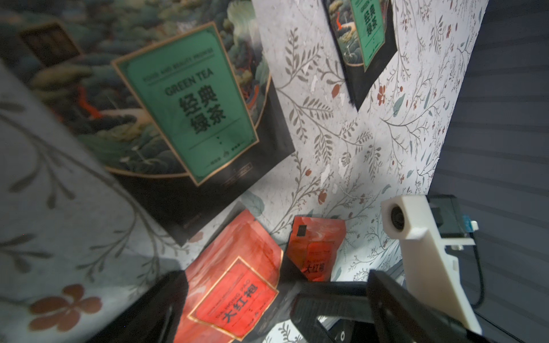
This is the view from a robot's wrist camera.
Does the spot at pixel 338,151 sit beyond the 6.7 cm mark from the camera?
Yes.
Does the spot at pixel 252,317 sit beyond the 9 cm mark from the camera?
Yes.
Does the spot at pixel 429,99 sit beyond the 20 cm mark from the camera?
Yes.
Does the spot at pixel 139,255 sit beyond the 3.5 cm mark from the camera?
Yes.
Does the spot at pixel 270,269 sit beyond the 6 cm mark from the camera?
Yes.
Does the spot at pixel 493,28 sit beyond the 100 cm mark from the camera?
No.
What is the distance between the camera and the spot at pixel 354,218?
22 cm.
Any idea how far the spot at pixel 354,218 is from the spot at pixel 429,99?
It comes to 23 cm.
